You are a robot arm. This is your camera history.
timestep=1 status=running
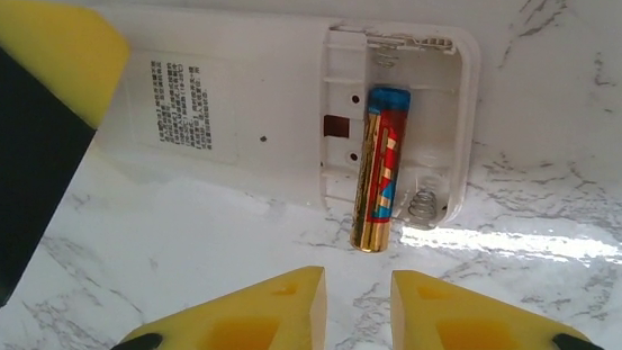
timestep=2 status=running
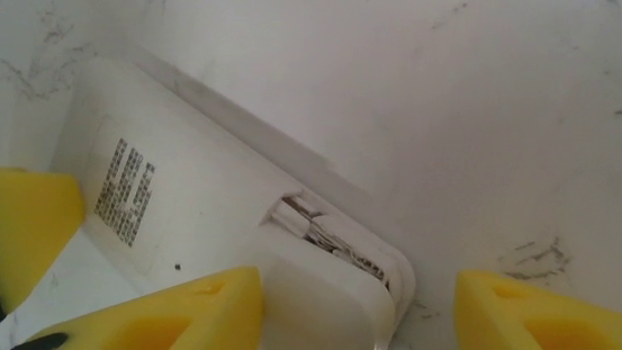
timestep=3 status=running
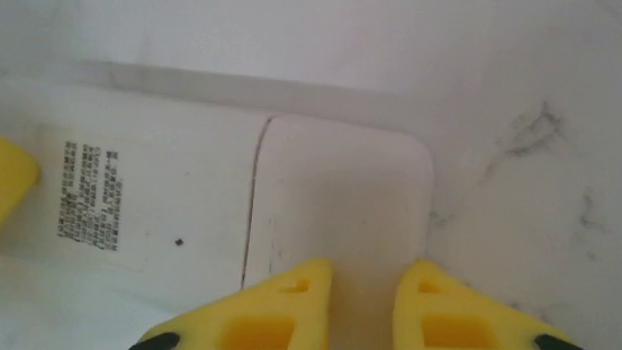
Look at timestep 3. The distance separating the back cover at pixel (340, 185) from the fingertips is 0.9 inches.
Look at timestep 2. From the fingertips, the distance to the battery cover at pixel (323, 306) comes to 0.3 inches.
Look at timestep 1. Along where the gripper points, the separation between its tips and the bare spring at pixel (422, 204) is 1.4 inches.
